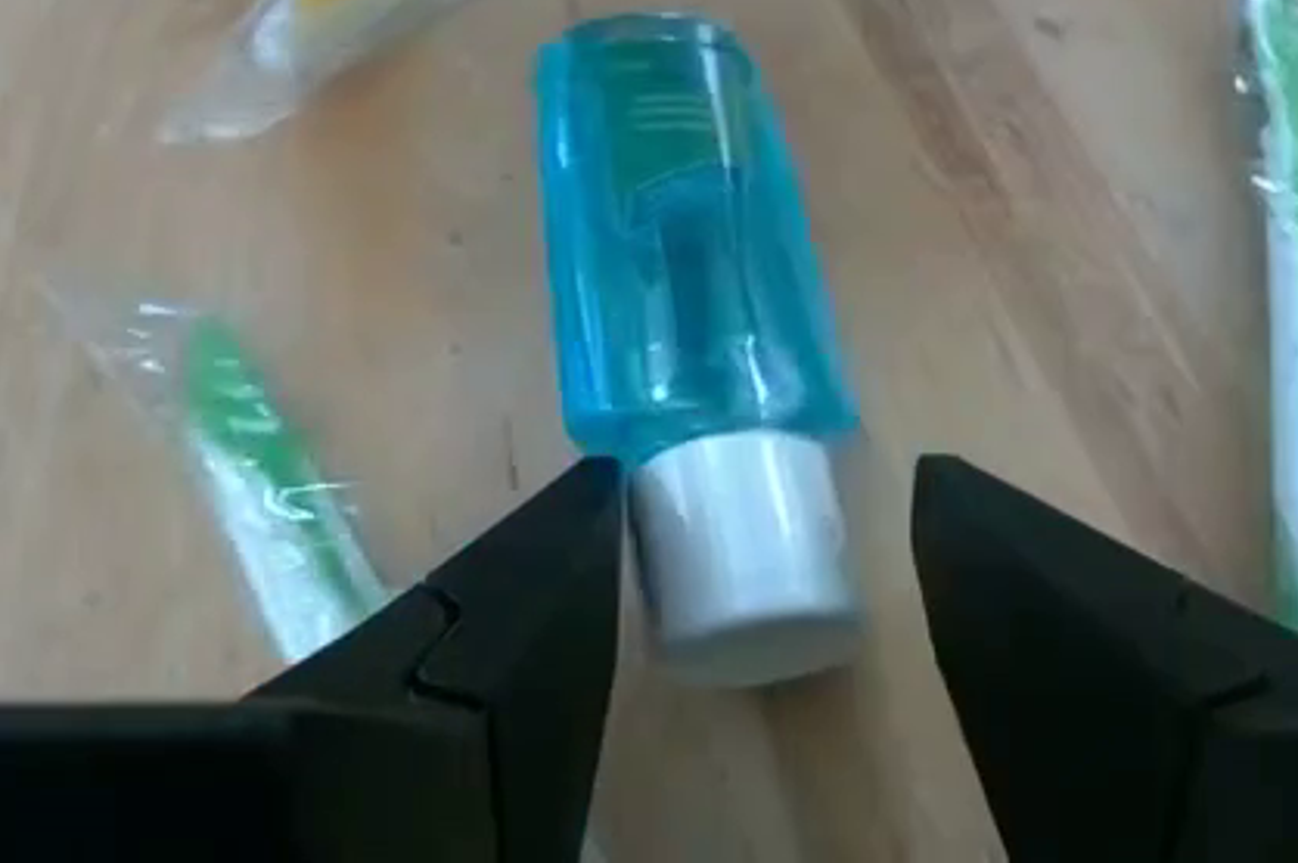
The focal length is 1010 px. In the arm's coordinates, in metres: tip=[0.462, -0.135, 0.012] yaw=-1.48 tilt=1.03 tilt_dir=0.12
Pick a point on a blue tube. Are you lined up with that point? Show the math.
Blue tube: pixel (684, 305)
Going straight down, the gripper lands at: (762, 489)
Offset right in the image ≈ -0.007 m
Offset up in the image ≈ 0.019 m
Image right, in the arm's axes = (cos(yaw), sin(yaw)) = (cos(-1.48), sin(-1.48)) = (0.091, -0.996)
Image up, in the arm's axes = (-sin(yaw), cos(yaw)) = (0.996, 0.091)
Move = offset right × image right + offset up × image up = -0.007 × (0.091, -0.996) + 0.019 × (0.996, 0.091) = (0.018, 0.009) m
Goal = tip + move = (0.462, -0.135) + (0.018, 0.009) = (0.480, -0.126) m
Distance to move = √(0.018² + 0.009²) = 0.02012 m
Lined up (within 0.02 m)? 0.02012 ≥ 0.02, so no
